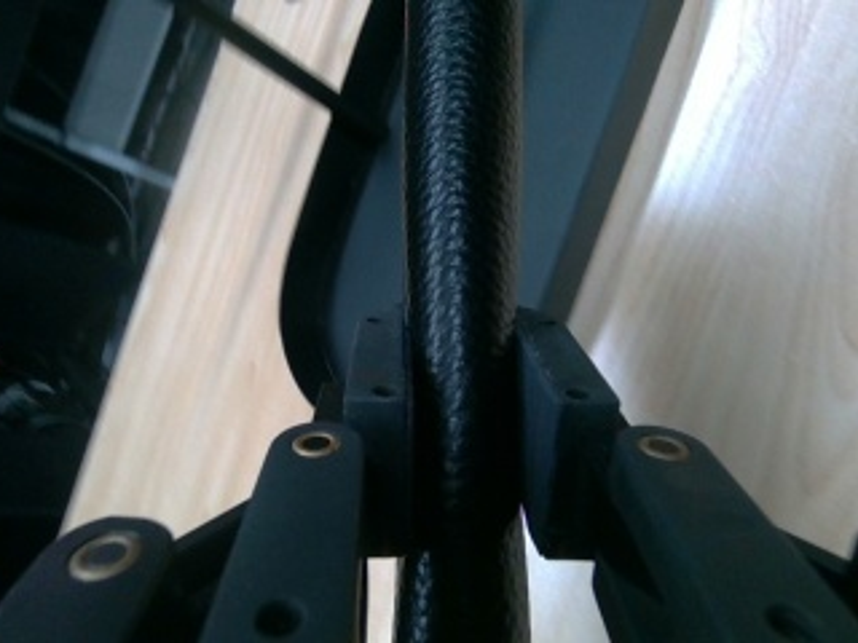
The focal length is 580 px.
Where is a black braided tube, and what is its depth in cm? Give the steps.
Position in the image: (462, 162)
Edges: (406, 321), (510, 321)
Span in the image = 510 - 406 = 104 px
Real span ~ 1.7 cm
Depth = focal length * real span / span in the image = 580 * 1.7 / 104 = 9.5 cm
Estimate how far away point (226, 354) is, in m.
0.383
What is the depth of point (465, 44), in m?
0.096
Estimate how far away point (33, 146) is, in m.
1.489
